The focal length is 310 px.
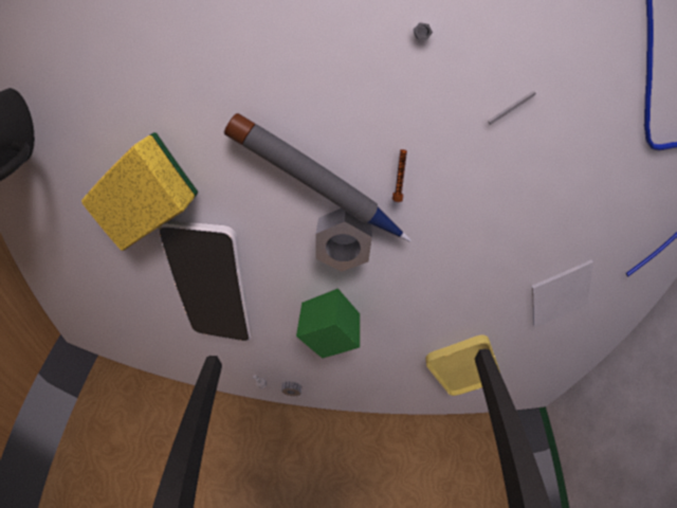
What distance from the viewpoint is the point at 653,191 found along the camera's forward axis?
0.585 ft

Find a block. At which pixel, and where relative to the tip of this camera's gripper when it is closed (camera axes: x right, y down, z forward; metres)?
(329, 324), offset (-0.011, 0.015, 0.131)

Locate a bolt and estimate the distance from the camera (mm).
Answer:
(400,177), 194 mm

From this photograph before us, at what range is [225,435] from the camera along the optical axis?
486mm

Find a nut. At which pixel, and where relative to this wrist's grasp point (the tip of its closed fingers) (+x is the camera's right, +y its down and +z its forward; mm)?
[339, 251], offset (-3, -43, 121)

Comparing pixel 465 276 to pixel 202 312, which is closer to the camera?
pixel 465 276

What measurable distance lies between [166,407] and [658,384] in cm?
86.2

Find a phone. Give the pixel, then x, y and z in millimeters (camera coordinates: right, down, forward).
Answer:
(207, 277), at (-117, 21, 258)

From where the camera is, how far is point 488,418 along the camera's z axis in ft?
1.901

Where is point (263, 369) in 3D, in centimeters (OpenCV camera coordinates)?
(-9.7, 15.1, 37.4)

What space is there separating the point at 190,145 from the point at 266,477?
53.8 centimetres

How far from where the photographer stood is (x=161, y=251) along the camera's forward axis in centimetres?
25.2

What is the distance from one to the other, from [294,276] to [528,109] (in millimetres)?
224

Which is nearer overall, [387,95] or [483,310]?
[387,95]

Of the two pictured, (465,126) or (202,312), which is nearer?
(465,126)

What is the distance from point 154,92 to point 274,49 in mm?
89

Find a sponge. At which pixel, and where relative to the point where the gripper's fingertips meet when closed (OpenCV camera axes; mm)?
(140, 193), offset (-143, -84, 72)

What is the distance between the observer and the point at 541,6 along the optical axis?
114mm

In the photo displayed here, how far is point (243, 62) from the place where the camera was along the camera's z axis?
15.4cm

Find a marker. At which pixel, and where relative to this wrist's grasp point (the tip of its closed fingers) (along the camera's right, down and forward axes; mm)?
(309,173), offset (-22, -91, 74)

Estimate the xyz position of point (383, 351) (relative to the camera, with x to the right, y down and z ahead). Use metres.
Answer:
(0.051, 0.110, 0.332)

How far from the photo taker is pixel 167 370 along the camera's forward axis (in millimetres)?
412

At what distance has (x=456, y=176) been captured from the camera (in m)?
0.196
